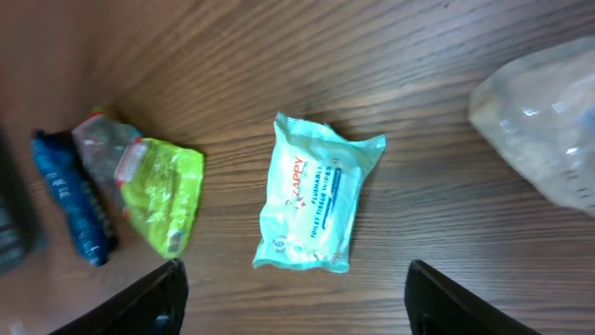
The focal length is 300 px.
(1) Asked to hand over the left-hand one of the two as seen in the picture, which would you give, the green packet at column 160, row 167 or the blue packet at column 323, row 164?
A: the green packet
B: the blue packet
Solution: A: the green packet
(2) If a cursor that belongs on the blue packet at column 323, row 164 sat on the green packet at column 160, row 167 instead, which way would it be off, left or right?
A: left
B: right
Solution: A: left
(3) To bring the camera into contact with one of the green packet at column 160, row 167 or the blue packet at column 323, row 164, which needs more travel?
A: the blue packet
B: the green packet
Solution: B: the green packet
